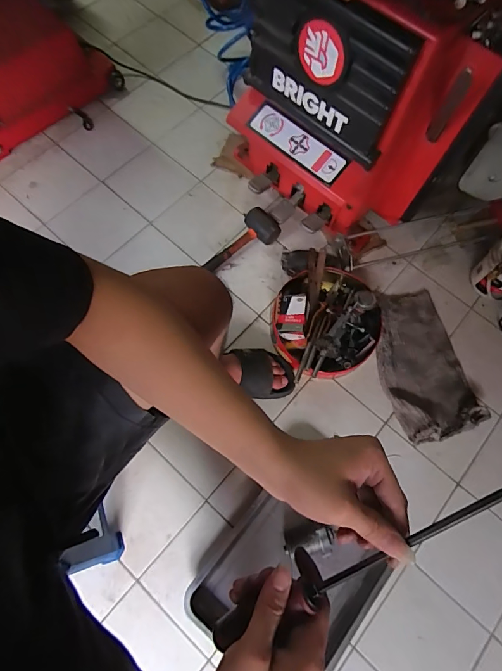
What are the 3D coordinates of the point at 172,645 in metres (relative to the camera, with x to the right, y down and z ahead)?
(-0.148, 0.586, 0.706)

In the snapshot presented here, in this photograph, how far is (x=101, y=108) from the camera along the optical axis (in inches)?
45.12

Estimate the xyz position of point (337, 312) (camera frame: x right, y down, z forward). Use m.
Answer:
(0.204, -0.055, 0.885)

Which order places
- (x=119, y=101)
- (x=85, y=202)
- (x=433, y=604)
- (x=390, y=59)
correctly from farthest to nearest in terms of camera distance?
(x=119, y=101) → (x=85, y=202) → (x=433, y=604) → (x=390, y=59)

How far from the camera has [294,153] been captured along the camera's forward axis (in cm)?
82.2

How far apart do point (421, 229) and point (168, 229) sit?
680 millimetres

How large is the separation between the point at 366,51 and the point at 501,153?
364mm

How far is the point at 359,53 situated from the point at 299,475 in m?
0.68

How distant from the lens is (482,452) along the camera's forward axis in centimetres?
85.0

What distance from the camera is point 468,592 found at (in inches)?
30.02

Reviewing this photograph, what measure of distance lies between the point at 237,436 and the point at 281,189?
877mm

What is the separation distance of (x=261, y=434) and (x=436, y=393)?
2.407 feet

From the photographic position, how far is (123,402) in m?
0.42

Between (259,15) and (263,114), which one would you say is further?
(263,114)

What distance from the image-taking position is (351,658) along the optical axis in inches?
28.36

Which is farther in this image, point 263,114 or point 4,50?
point 4,50

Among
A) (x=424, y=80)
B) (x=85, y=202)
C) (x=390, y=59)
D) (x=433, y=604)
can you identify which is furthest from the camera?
(x=85, y=202)

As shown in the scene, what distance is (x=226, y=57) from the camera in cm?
114.8

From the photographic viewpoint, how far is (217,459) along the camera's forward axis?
816 millimetres

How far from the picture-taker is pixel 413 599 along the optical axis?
76.4 cm

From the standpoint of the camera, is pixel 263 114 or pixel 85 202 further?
pixel 85 202

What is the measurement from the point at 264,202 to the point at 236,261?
0.20m

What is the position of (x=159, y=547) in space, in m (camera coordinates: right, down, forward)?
(-0.187, 0.435, 0.770)
